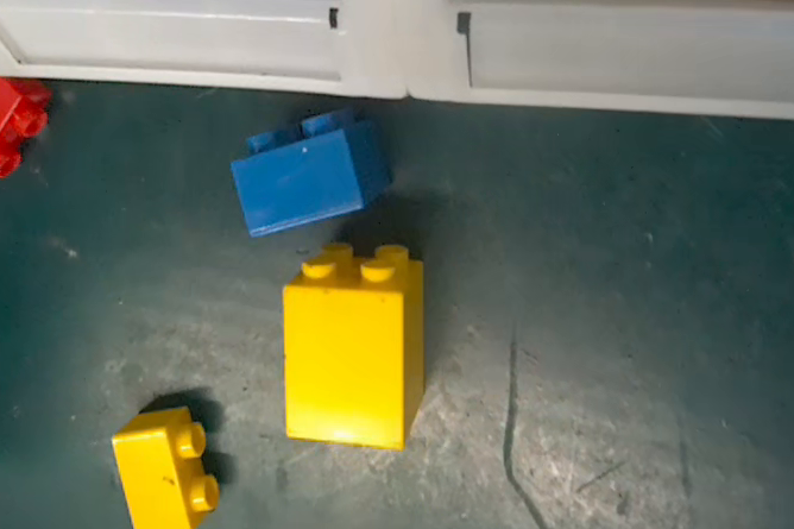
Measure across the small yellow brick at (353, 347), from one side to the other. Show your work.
Actual size: about 3.6 cm
Edges: (284, 347), (422, 347)
Apparent size = 422 - 284 = 138 px
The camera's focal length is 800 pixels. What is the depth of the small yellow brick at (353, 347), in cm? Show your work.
Distance = focal length * actual size / apparent size = 800 * 3.6 / 138 = 20.9 cm
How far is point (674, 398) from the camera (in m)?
0.217
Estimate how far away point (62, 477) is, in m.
0.270
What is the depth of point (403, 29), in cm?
17.3
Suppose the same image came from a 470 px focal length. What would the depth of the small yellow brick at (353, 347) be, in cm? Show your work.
Distance = focal length * actual size / apparent size = 470 * 3.6 / 138 = 12.3 cm
